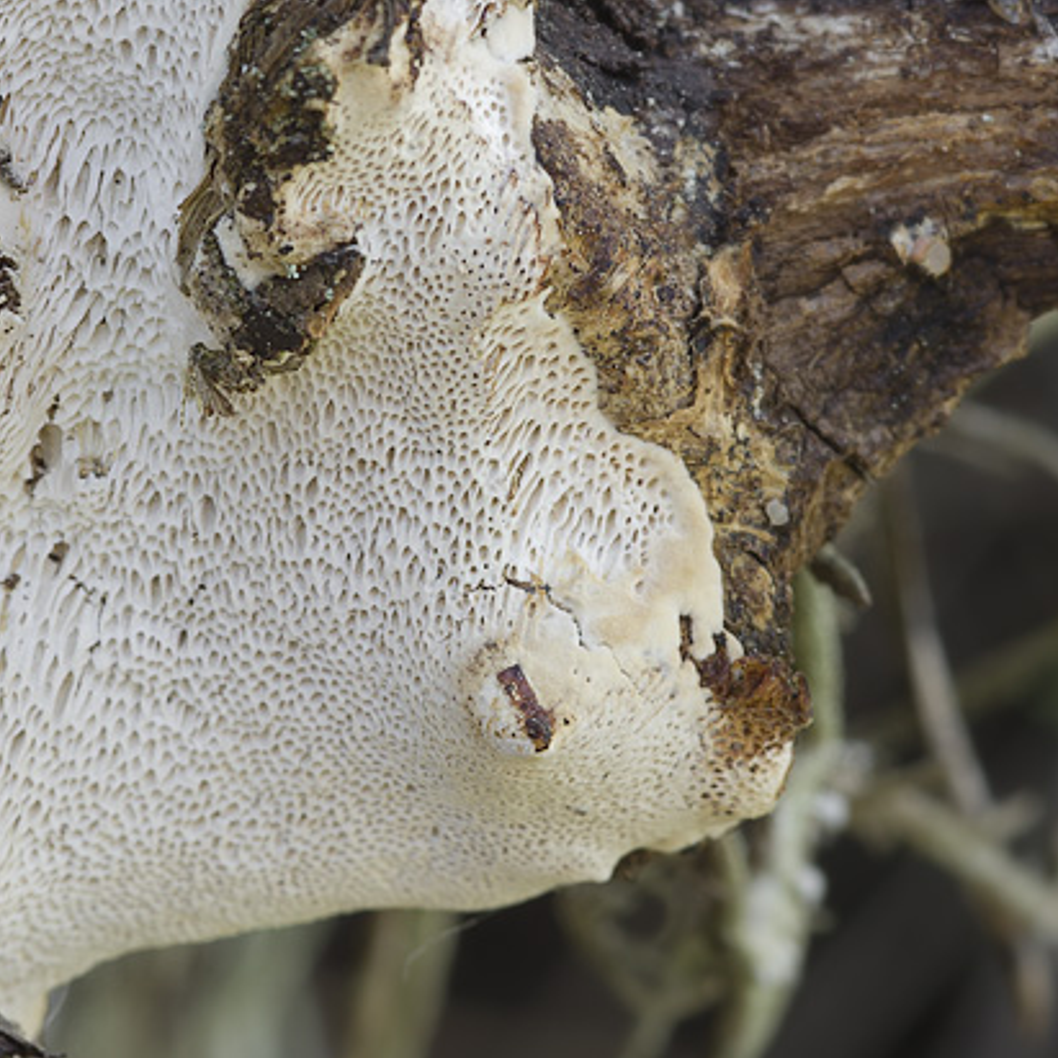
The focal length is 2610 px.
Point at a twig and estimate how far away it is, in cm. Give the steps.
Location: (930, 649)
Edges: (891, 474), (974, 814)
Size in the image = √((974 − 891)² + (814 − 474)²) = 350 px
Actual size ≈ 1.6 cm
Depth = focal length × actual size / size in the image = 2610 × 1.6 / 350 = 11.9 cm
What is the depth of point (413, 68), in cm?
6.5
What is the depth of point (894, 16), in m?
0.076
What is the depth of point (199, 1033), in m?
0.166
